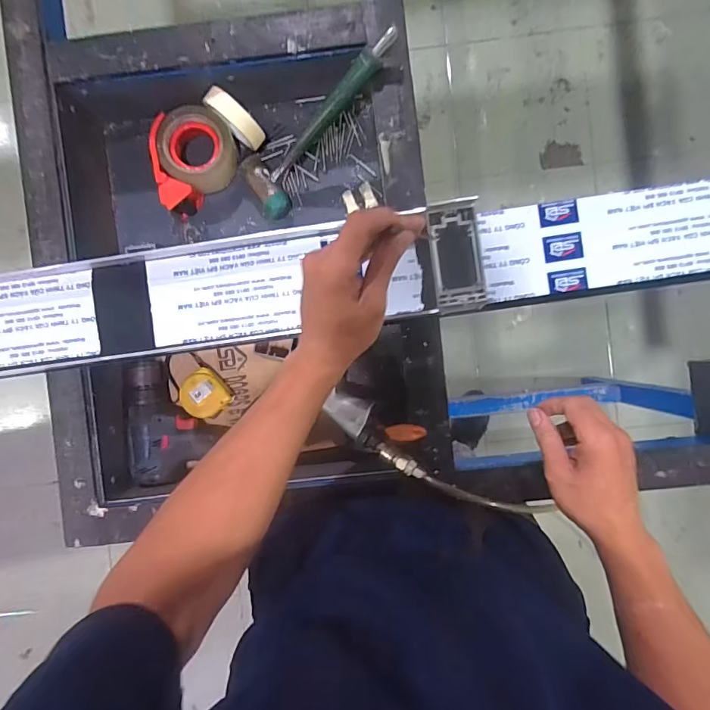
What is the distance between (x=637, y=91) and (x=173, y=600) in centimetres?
176.5

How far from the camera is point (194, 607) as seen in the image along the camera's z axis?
0.315 metres

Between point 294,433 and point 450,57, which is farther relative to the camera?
point 450,57

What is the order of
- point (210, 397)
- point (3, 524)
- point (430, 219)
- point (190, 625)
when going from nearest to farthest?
point (190, 625)
point (430, 219)
point (210, 397)
point (3, 524)

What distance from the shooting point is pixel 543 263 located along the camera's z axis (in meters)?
0.498

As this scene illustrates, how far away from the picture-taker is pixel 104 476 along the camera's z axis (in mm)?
588

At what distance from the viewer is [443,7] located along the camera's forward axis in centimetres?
137.4

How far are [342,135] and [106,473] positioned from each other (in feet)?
1.939

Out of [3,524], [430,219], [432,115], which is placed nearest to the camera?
[430,219]

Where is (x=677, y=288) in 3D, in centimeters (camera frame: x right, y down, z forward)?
(100.7, -20.7, 137.8)

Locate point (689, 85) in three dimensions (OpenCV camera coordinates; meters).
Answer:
(1.016, -0.818, 1.337)

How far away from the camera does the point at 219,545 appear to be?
1.074ft

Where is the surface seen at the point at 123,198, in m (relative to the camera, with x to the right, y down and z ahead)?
(-0.363, -0.245, 0.692)

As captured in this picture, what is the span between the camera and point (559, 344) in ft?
4.467

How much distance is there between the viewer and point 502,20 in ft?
4.515

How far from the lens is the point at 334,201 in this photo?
2.243 feet

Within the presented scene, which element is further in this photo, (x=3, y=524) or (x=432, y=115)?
(x=3, y=524)

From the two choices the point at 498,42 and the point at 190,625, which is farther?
the point at 498,42

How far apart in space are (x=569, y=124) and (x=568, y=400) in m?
1.275

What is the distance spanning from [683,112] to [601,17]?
15.35 inches

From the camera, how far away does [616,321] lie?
53.20 inches

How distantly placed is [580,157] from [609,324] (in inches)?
20.58

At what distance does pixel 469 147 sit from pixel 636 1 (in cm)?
67.9
